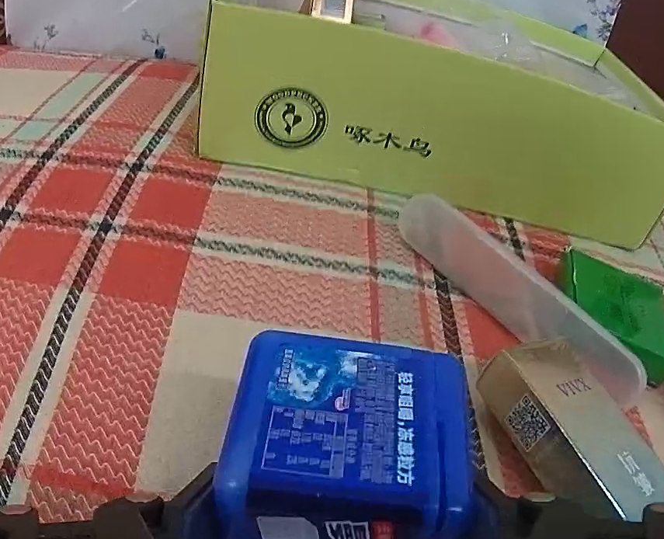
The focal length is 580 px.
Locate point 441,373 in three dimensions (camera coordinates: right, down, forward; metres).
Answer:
(0.027, 0.025, 0.139)

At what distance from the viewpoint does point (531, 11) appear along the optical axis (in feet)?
1.316

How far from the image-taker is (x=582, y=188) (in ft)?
1.016

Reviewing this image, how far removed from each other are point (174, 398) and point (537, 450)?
0.127 metres

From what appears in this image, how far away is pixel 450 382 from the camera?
137 mm

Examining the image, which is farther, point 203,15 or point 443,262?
point 203,15

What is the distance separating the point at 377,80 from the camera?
0.271m

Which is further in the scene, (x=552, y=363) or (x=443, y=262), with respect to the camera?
(x=443, y=262)

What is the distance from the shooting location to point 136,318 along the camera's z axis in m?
0.211

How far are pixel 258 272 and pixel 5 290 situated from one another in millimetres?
107

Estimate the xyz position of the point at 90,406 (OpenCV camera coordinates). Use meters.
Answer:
(-0.081, 0.044, 0.178)

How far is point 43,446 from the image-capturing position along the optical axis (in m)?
0.162

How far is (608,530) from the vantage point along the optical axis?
3.33 inches

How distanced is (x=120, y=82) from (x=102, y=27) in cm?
9.4

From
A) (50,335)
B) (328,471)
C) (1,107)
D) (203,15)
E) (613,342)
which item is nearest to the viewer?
(328,471)

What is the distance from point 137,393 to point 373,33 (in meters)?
0.188

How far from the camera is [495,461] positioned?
0.635ft
